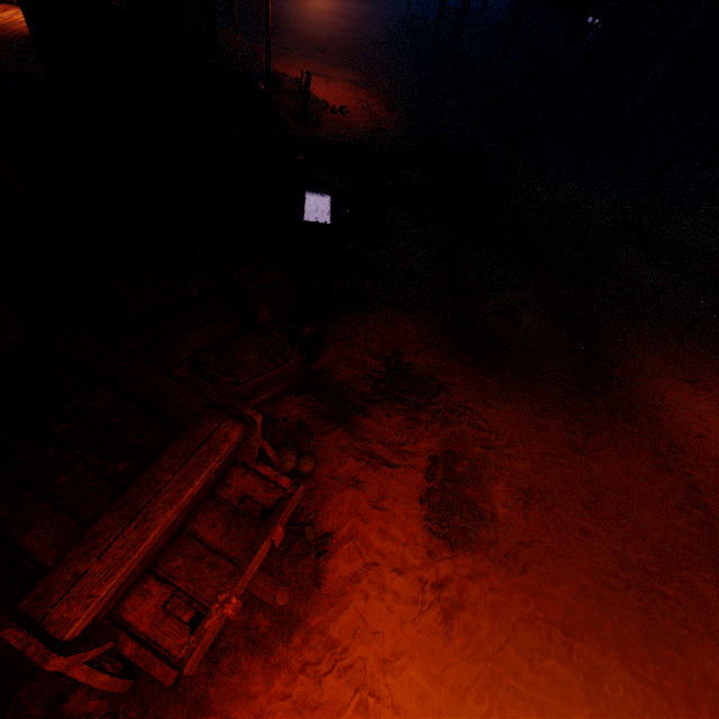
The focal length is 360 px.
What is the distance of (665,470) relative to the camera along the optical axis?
5.14 meters

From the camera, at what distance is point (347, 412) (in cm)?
474

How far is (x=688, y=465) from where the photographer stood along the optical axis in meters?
5.28

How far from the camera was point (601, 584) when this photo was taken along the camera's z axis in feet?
13.1

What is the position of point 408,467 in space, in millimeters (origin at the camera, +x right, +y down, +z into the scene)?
(603, 1337, 4434)

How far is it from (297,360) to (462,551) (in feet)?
9.35

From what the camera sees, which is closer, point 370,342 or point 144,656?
point 144,656

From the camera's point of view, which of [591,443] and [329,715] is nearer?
[329,715]

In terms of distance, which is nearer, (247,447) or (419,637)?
(247,447)

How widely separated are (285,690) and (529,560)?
2770 millimetres

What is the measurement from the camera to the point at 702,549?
4492 millimetres

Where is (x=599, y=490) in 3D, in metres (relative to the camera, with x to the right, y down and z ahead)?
(3.16, 1.72, 4.73)

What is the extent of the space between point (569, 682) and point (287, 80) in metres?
16.1

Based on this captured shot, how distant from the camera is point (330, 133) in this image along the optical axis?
10406 mm

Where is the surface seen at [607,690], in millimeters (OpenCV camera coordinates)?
(2353, 3142, 3414)

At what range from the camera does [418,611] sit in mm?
3520

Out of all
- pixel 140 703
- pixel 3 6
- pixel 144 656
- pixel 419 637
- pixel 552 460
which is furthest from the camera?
pixel 3 6

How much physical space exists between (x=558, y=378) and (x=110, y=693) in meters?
6.49

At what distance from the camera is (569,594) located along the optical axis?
3.87 m

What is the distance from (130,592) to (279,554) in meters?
1.36

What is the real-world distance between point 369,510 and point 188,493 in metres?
2.20

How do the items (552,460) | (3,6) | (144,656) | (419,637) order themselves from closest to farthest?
(144,656) < (419,637) < (552,460) < (3,6)

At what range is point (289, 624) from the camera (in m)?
3.22
